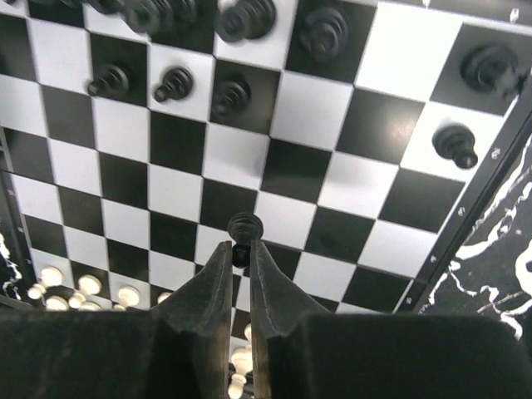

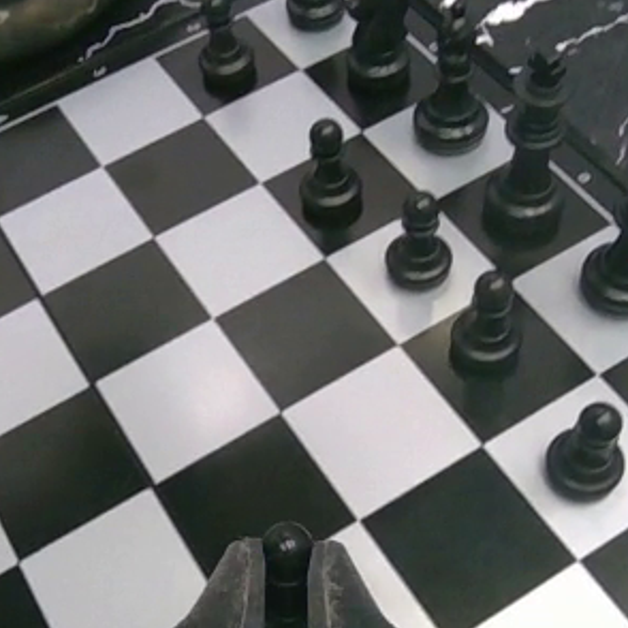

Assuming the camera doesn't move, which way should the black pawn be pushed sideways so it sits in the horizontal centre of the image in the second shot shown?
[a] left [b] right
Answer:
a
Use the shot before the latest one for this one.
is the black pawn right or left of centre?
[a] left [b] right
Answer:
a
